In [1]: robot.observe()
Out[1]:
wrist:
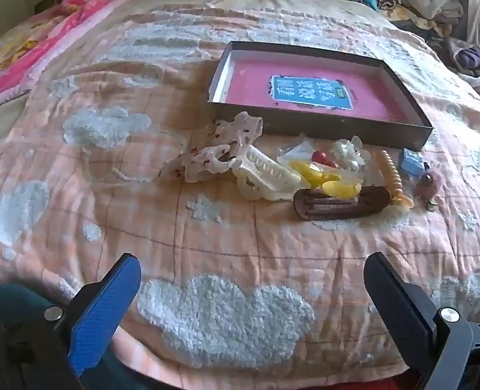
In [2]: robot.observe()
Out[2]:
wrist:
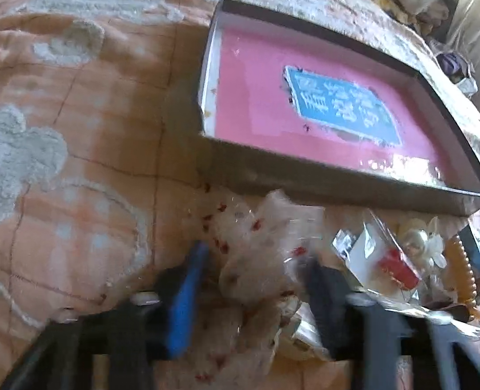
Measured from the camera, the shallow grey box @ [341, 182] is 15.5 cm away.
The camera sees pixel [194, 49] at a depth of 22.7 cm.
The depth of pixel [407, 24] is 125.7 cm.
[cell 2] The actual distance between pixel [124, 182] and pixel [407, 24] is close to 192.0 cm.
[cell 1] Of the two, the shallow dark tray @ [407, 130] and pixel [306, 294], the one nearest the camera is pixel [306, 294].
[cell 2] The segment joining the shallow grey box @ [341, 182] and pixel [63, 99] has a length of 19.7 cm.
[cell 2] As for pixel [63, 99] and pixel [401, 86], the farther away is pixel [401, 86].
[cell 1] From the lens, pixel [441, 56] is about 115.3 cm away.
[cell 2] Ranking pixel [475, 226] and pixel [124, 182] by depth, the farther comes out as pixel [475, 226].
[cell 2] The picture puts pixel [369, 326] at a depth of 6.3 cm.
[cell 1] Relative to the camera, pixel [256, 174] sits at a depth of 26.1 cm.
